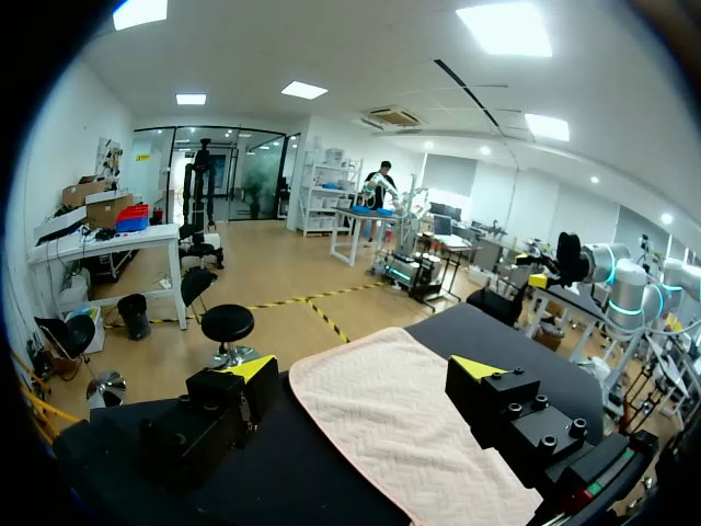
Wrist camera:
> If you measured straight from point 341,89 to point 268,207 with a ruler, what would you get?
about 2.97 meters
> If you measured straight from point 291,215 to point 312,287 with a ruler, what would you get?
about 2.34 meters
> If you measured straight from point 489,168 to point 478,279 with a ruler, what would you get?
about 2.17 meters
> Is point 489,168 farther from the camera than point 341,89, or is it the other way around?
point 489,168
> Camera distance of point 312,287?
about 2.33 meters
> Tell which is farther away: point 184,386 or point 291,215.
point 291,215
